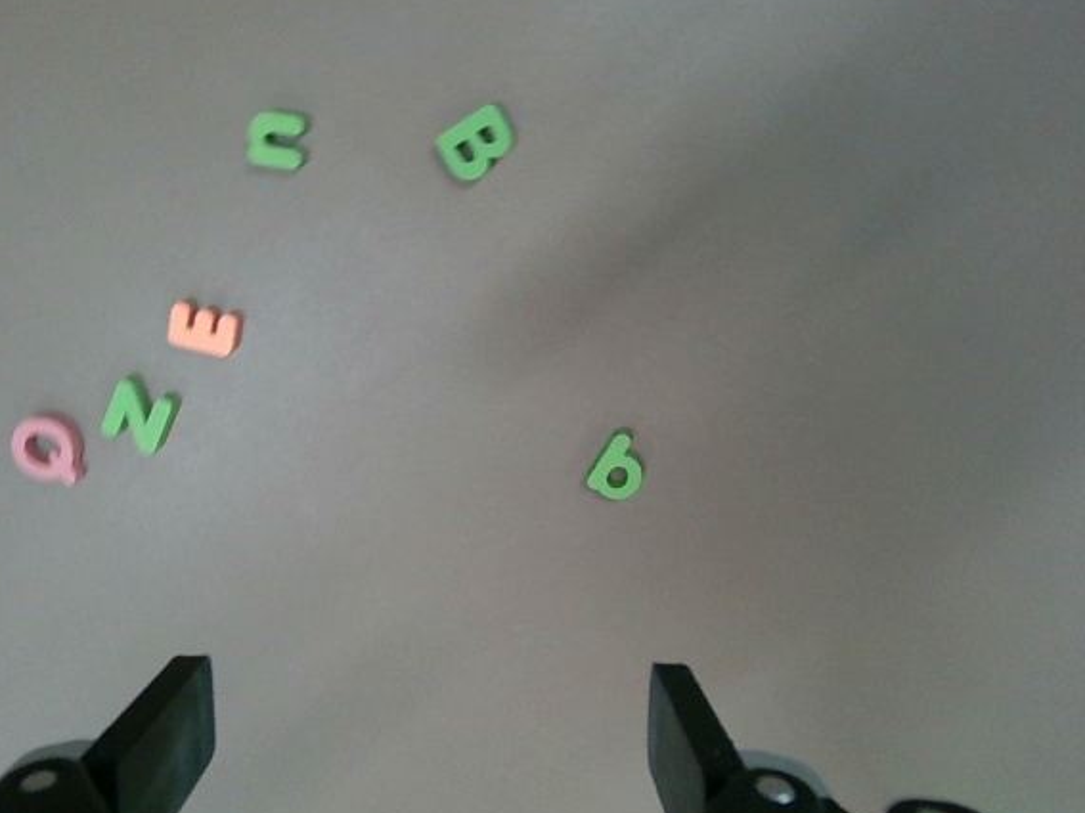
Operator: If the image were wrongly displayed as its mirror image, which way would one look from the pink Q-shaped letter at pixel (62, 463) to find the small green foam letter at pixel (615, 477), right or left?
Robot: left
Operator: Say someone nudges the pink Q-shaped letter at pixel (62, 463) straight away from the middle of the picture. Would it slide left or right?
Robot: left
